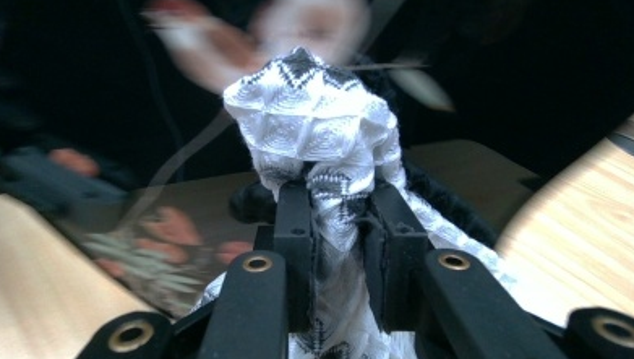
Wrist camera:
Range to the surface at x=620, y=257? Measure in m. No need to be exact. about 0.24 metres
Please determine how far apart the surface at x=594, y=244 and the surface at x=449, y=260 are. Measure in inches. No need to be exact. about 10 inches
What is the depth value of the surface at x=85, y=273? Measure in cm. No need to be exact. about 21 centimetres
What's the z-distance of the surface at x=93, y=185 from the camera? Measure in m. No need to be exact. about 0.13 metres
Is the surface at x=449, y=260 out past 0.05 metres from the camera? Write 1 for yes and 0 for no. 1
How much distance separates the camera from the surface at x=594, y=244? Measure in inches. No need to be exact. about 10 inches
